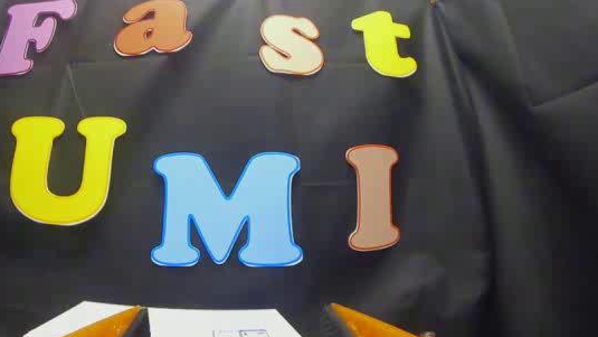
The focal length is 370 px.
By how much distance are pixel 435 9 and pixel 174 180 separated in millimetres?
1056

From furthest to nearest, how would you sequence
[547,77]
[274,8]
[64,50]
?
1. [274,8]
2. [64,50]
3. [547,77]

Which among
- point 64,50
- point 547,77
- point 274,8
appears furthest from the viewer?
point 274,8

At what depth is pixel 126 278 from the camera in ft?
2.421

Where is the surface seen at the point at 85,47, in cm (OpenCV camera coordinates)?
(-59.2, -39.9, 85.7)

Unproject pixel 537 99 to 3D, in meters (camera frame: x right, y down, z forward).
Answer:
(0.581, -0.183, 0.730)

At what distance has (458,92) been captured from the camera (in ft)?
3.206

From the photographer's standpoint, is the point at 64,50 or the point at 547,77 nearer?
the point at 547,77

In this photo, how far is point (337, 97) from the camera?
939 millimetres

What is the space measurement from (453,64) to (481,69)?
105 millimetres

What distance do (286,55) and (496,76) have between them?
0.584m

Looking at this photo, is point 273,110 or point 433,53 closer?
point 273,110

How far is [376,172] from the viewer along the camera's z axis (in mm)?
904

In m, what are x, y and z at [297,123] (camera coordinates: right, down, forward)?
(-0.001, -0.127, 0.904)

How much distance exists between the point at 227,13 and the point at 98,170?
0.619m

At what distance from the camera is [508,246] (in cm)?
75.4

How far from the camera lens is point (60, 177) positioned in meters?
0.748

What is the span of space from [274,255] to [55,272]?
0.527m

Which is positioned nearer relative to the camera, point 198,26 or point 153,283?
point 153,283

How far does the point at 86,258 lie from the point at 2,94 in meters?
0.577

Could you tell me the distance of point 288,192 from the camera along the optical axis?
2.799 ft

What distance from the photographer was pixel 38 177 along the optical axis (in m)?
0.728

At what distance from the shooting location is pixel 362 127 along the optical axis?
0.930 meters
